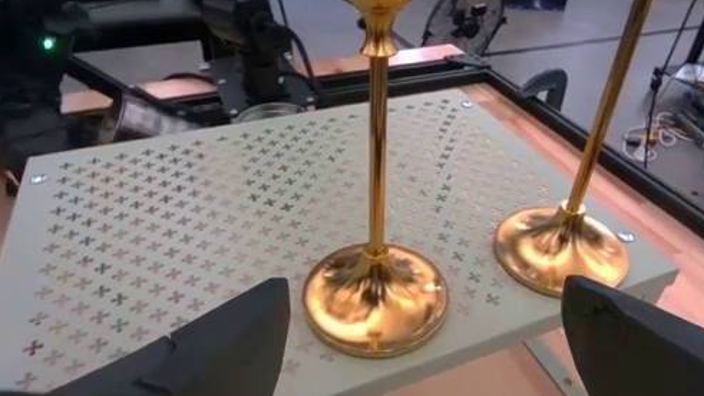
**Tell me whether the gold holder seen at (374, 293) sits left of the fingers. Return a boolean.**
True

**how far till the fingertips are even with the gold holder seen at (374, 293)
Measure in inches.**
Ignoring sideways offset, the gold holder seen at (374, 293) is ahead of the fingertips along the gripper's pointing direction by 3.1 inches.

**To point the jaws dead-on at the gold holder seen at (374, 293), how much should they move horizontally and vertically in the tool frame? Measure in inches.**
To center the gold holder seen at (374, 293) on the tool axis, the gripper moves 0.6 inches left and 1.8 inches down.

